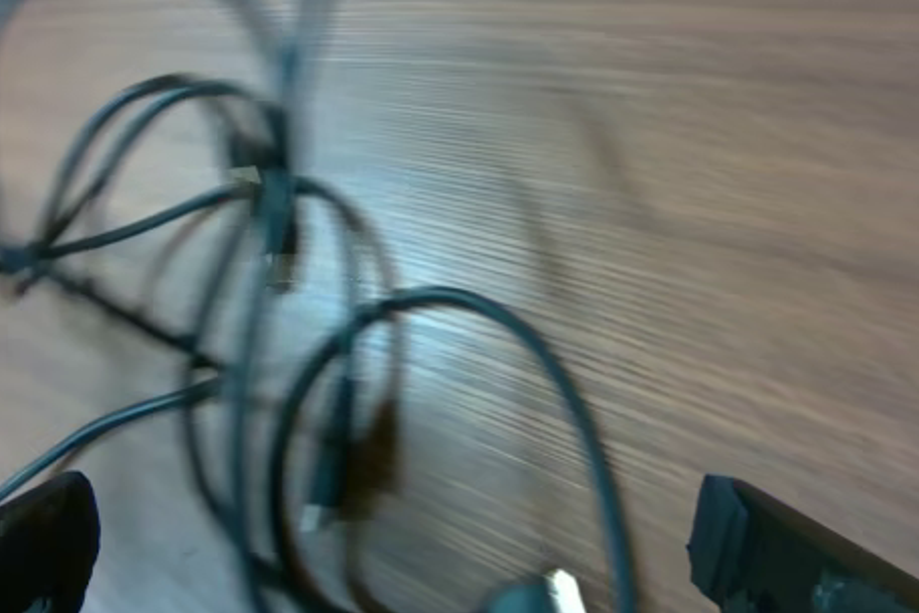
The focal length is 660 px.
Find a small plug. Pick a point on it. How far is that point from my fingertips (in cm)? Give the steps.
Where the fingertips would meet: pixel (402, 509), depth ≈ 9.5 cm
Small plug: pixel (327, 488), depth ≈ 23.1 cm
Ahead = object depth − fingertip depth = 23.1 − 9.5 = 13.6 cm
Right of the fingertips ≈ -2.7 cm
Down from the fingertips ≈ 4.3 cm
Straight-line distance = √(ahead² + right² + down²) = √(13.6² + (-2.7)² + 4.3²) = 14.5 cm
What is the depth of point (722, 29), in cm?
22.8
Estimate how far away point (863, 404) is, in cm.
17.5
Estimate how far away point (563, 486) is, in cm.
20.0
